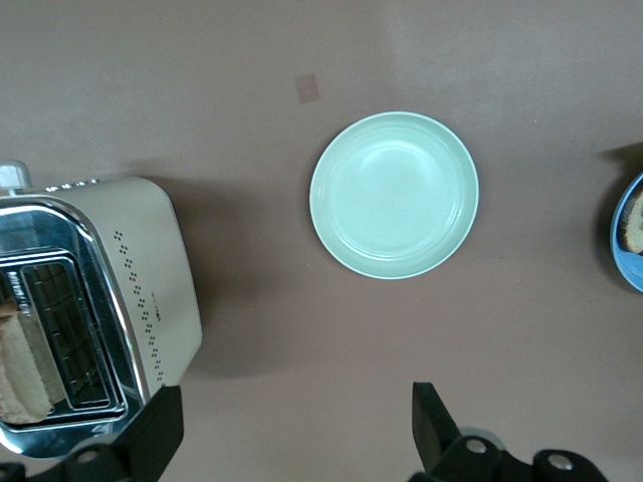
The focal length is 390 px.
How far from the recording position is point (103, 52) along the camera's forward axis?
435 millimetres

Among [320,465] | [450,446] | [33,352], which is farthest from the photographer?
[320,465]

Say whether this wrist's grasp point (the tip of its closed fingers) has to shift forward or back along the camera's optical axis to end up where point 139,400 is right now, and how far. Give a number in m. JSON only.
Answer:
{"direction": "forward", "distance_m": 0.187}

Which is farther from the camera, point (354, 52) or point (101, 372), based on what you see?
point (354, 52)

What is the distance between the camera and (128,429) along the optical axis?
11.6 cm

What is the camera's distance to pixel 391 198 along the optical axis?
476 mm

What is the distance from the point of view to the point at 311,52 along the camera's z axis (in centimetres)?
43.8

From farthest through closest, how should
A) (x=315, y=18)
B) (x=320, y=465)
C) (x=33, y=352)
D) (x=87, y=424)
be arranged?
(x=320, y=465)
(x=315, y=18)
(x=87, y=424)
(x=33, y=352)

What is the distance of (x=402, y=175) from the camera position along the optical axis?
0.468 meters

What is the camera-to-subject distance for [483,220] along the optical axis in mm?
493

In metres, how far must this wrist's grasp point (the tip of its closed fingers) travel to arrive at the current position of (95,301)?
0.240

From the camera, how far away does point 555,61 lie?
0.442 m

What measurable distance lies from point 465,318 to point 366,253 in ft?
0.562

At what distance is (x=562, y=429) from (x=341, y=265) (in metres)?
0.428

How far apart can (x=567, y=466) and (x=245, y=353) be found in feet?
1.612

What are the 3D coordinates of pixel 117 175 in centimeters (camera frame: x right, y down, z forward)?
(-25.4, -8.6, 47.3)

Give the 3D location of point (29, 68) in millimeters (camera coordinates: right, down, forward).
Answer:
(-335, -201, 439)

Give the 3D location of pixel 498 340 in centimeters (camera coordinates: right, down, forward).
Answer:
(24.3, 13.4, 54.1)

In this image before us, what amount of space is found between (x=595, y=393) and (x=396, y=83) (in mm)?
524

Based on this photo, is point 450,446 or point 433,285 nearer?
point 450,446

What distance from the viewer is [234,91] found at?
44.8 cm

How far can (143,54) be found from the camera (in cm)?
43.6

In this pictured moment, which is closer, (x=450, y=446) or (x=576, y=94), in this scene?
(x=450, y=446)

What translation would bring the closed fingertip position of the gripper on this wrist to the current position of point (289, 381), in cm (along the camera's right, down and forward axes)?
(-3.9, 13.2, 39.1)

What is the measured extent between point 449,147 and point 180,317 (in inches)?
14.40

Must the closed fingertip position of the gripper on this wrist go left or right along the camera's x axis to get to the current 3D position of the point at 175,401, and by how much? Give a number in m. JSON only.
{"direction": "left", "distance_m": 0.045}

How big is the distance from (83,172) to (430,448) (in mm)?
502
